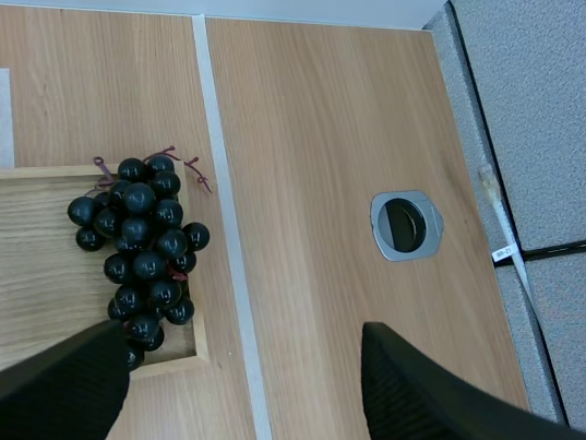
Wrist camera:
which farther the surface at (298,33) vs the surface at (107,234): The surface at (298,33).
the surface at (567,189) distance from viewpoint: 37.0 centimetres.
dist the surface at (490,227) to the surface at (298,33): 28.7 centimetres.
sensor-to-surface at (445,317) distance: 41.5 centimetres.
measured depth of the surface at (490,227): 44.7 centimetres.
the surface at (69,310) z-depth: 30.6 centimetres.
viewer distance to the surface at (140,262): 28.2 centimetres.
